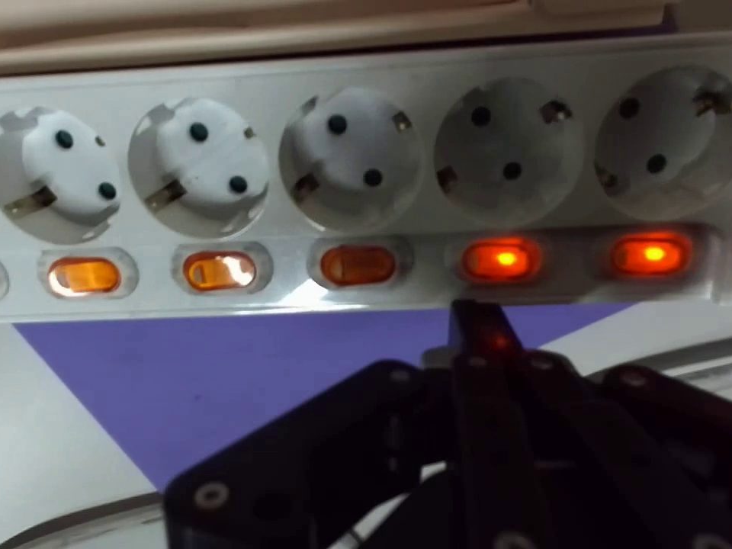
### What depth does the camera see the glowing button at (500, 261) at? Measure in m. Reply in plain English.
Seen from the camera, the glowing button at (500, 261) lies at a depth of 0.161 m.

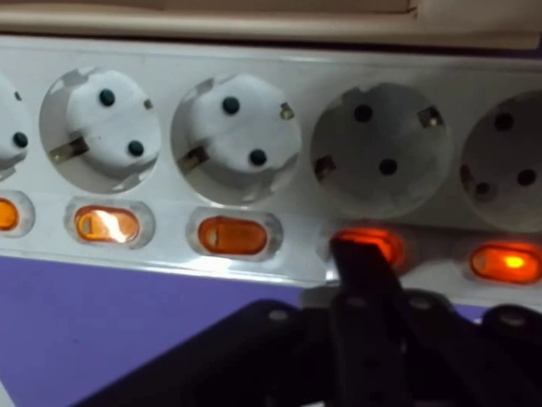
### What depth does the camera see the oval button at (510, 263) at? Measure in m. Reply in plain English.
Seen from the camera, the oval button at (510, 263) lies at a depth of 0.169 m.

